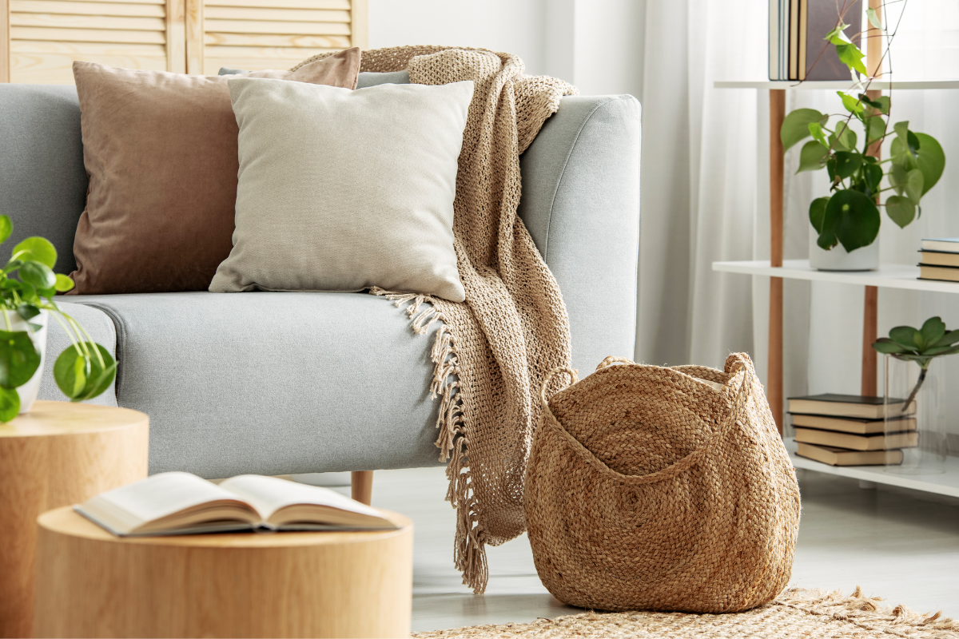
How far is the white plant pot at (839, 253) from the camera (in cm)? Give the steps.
Edge pixels: (808, 247), (879, 249)
Actual size ≈ 15.2 cm
Apparent size = √((879 − 808)² + (249 − 247)²) = 71 px
Focal length ≈ 2150 px
Distance from the camera = focal length × actual size ÷ apparent size = 2150 × 15.2 ÷ 71 = 460.3 cm
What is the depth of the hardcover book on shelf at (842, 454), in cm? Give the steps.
Edge pixels: (795, 452), (902, 460)
Actual size ≈ 22.2 cm
Apparent size = √((902 − 795)² + (460 − 452)²) = 107 px
Distance from the camera = focal length × actual size ÷ apparent size = 2150 × 22.2 ÷ 107 = 446.1 cm
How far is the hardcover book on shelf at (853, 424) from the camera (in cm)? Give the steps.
Edge pixels: (791, 423), (916, 425)
Actual size ≈ 26.0 cm
Apparent size = √((916 − 791)² + (425 − 423)²) = 125 px
Distance from the camera = focal length × actual size ÷ apparent size = 2150 × 26.0 ÷ 125 = 447.2 cm
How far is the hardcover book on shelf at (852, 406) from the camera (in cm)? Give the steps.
Edge pixels: (788, 401), (916, 411)
Actual size ≈ 27.2 cm
Apparent size = √((916 − 788)² + (411 − 401)²) = 128 px
Distance from the camera = focal length × actual size ÷ apparent size = 2150 × 27.2 ÷ 128 = 456.9 cm
